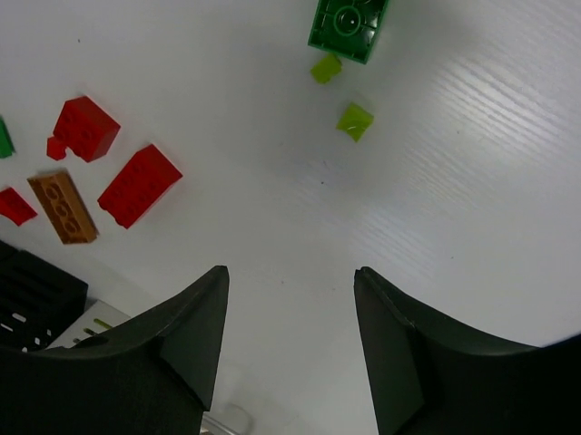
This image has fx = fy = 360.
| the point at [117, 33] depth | 22.4 cm |
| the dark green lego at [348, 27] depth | 17.5 cm |
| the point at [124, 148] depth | 26.4 cm |
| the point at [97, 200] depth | 27.2 cm |
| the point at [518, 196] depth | 21.1 cm |
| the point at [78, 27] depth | 22.9 cm |
